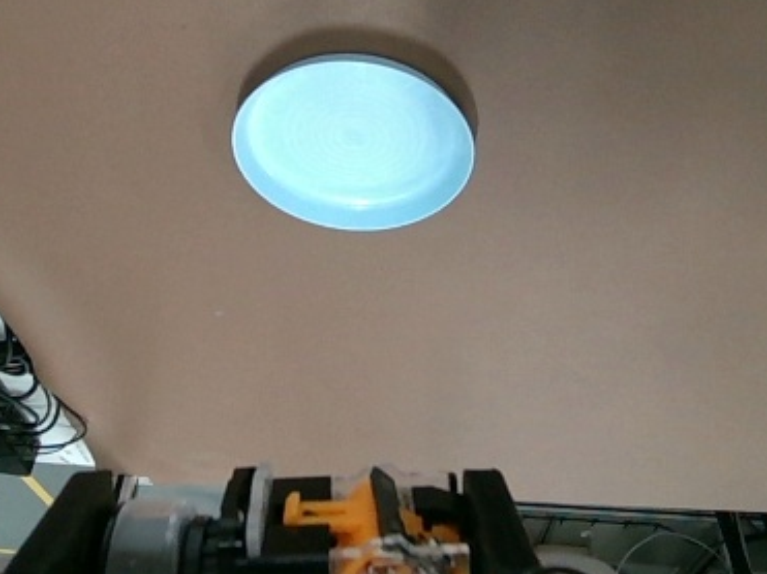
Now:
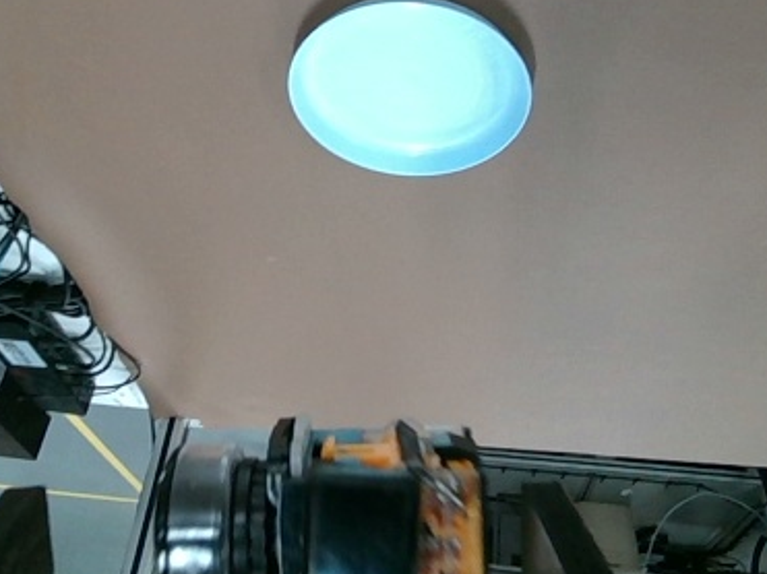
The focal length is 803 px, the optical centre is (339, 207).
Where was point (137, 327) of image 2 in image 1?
[83, 383]
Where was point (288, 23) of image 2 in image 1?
[231, 81]
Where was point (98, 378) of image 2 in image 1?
[42, 437]
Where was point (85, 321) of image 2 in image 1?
[29, 378]
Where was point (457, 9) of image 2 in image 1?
[399, 67]
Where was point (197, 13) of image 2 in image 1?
[138, 71]
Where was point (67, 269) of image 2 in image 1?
[9, 326]
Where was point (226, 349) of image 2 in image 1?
[175, 405]
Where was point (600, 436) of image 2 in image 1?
[555, 484]
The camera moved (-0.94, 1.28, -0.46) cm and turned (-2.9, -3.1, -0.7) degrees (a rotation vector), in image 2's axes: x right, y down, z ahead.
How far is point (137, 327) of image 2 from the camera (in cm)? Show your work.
Same point in image 1: (83, 383)
Lens distortion: small
Without the rotation = (83, 383) rotated by (2.9, 3.1, 0.7) degrees = (130, 336)
Disparity in y = 336 − 327 = 9 px, too small to triangulate
Depth ≈ 104.4 cm
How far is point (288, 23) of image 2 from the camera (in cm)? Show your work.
Same point in image 1: (231, 81)
Lens distortion: small
Without the rotation = (231, 81) rotated by (2.9, 3.1, 0.7) degrees = (276, 39)
Disparity in y = 39 − 23 = 16 px
Pixels from centre = 39 − 207 = -168 px
Depth = (focal length × move down − pixels from centre × move ahead) / disparity = (803 × 1.28 − (-168) × (-0.46)) / 16 = (1027.84 − 77.28) / 16 = 950.56 / 16 = 59.4 cm
